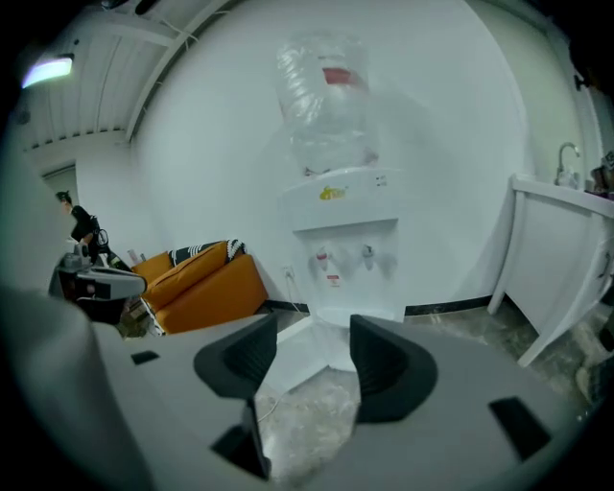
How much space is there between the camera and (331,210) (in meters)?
0.30

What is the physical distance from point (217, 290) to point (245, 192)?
594 millimetres

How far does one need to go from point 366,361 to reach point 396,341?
0.109 ft

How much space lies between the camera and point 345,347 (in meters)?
0.61

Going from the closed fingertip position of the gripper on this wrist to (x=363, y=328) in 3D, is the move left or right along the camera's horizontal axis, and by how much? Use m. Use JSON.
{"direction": "right", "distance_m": 0.039}

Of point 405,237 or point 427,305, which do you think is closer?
point 405,237

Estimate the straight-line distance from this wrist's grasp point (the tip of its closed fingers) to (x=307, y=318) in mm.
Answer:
465

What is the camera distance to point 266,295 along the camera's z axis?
1.09 metres

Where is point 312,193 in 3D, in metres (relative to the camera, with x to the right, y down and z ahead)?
(0.003, -0.111, 0.305)

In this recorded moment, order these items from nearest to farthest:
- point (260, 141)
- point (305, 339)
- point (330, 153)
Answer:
point (330, 153) < point (305, 339) < point (260, 141)

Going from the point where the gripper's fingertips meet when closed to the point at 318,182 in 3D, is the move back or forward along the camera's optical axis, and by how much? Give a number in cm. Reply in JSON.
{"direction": "forward", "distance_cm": 18.8}

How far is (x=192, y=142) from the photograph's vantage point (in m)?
0.79

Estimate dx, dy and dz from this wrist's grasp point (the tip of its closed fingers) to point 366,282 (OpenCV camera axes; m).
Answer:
(0.161, 0.053, 0.272)

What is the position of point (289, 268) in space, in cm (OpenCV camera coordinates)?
(-13.9, 16.1, 92.0)

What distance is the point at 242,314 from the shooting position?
33.62 inches

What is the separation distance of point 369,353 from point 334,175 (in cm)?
29.6

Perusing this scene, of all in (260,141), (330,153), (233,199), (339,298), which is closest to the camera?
(330,153)

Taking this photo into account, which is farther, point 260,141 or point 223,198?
point 223,198

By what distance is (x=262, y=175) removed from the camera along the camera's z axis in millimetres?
728

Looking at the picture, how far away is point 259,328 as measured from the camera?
0.07 metres

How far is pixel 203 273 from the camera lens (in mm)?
678

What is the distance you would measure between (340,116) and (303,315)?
113.6 cm

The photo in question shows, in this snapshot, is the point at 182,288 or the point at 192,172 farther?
the point at 192,172

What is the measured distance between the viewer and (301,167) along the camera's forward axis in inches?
15.32

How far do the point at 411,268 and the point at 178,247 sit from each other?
2.24 metres

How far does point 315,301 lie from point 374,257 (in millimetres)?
241

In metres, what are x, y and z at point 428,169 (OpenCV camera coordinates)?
(0.492, -0.314, 0.471)
